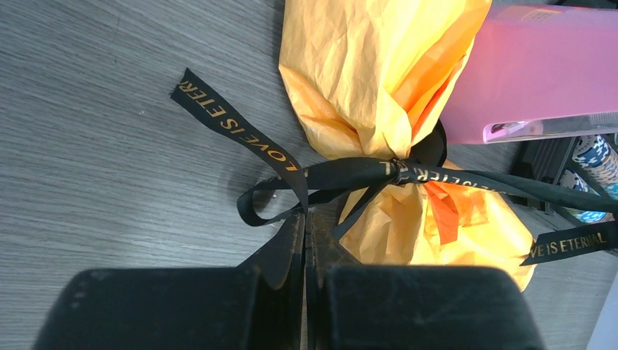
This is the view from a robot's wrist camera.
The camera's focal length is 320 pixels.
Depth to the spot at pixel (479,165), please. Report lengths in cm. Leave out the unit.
36.0
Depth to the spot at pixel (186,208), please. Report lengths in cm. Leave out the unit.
21.1
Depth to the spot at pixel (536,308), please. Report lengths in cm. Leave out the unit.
52.3
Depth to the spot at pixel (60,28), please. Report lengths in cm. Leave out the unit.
16.0
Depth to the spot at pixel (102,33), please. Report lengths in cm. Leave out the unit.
16.9
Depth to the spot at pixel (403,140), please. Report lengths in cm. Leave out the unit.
21.8
